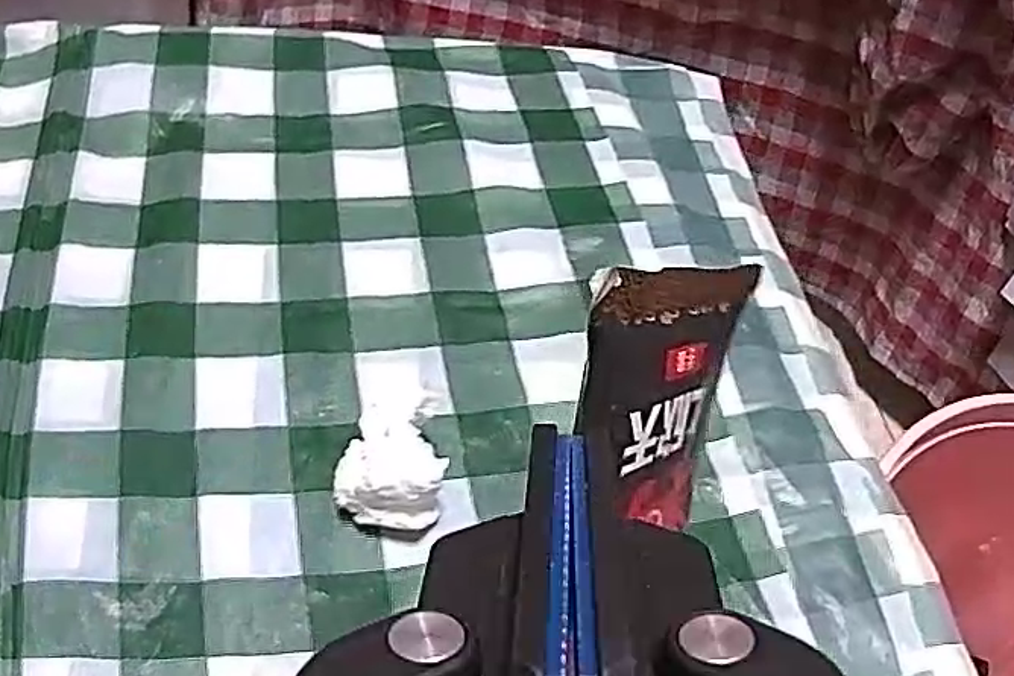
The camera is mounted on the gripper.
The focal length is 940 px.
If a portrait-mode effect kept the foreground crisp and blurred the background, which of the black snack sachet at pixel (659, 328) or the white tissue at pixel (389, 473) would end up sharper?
the black snack sachet
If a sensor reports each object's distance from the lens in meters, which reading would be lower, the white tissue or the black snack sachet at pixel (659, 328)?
the black snack sachet
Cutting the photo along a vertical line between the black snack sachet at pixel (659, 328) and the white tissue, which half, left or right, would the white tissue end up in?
left
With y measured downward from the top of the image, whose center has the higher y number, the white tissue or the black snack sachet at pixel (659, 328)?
the white tissue
